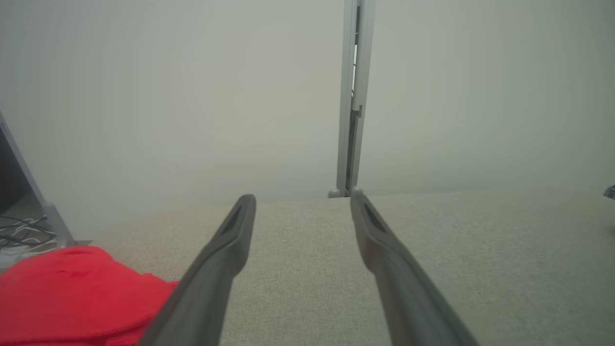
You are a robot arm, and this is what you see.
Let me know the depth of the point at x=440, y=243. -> About 34.0 cm.
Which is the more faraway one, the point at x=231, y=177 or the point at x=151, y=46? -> That would be the point at x=231, y=177.
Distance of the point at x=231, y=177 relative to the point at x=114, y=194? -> ~38.9 cm
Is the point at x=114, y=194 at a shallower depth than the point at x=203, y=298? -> No.
